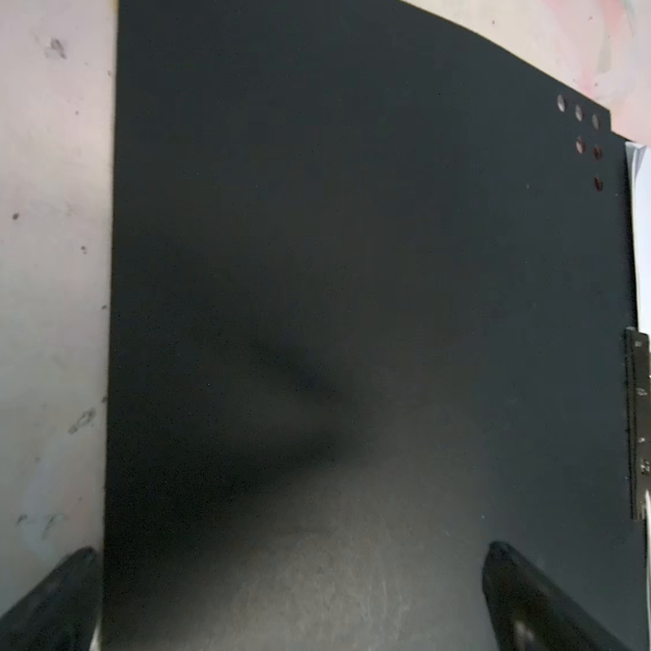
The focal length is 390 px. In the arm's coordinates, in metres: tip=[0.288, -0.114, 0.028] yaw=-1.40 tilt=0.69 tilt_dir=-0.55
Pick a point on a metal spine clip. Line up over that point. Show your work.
Metal spine clip: pixel (644, 366)
Going straight down, the gripper lands at: (259, 530)
Error right in the image ≈ 0.238 m
Error up in the image ≈ 0.037 m
Image right, in the arm's axes = (cos(yaw), sin(yaw)) = (cos(-1.40), sin(-1.40)) = (0.170, -0.985)
Image up, in the arm's axes = (-sin(yaw), cos(yaw)) = (0.985, 0.170)
Move = error right * image right + error up * image up = 0.238 * (0.170, -0.985) + 0.037 * (0.985, 0.170) = (0.077, -0.228) m
Goal = tip + move = (0.288, -0.114) + (0.077, -0.228) = (0.365, -0.342) m
Length of the move = sqrt(0.077^2 + (-0.228)^2) = 0.241 m
Already lined up (within 0.02 m)? 0.241 >= 0.02, so no
